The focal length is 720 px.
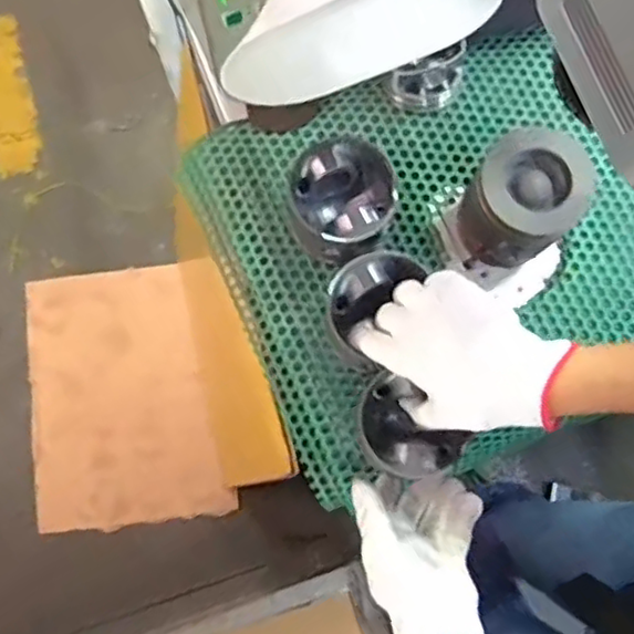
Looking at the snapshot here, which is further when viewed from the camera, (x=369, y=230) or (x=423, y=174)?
(x=423, y=174)

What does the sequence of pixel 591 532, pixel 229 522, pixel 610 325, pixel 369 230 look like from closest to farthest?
pixel 369 230, pixel 610 325, pixel 591 532, pixel 229 522

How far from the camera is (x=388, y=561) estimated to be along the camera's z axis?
509mm

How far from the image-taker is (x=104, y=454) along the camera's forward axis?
54.86 inches

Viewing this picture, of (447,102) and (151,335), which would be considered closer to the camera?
(447,102)

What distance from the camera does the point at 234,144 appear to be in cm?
67.4

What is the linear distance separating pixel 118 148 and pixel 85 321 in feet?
1.206

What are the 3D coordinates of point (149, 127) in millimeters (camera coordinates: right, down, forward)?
(-379, -429, 1622)

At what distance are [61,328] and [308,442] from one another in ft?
3.144

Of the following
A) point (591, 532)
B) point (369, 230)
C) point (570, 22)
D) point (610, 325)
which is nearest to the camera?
point (570, 22)

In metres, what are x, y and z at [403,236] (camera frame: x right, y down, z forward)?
(0.079, -0.074, 0.655)

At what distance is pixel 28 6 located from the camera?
1.844m

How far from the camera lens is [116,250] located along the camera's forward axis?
4.862 ft

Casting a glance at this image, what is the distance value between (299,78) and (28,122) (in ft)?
3.854

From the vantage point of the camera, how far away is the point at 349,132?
0.667m

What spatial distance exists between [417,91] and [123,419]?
98.7 cm

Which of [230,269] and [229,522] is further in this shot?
[229,522]

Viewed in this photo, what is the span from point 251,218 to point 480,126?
0.766 feet

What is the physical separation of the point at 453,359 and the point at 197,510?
0.950m

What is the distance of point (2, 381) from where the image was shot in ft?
5.377

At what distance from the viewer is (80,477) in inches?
53.91

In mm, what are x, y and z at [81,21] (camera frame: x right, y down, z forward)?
(-619, -776, 1883)

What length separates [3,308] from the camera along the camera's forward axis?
1.633 m
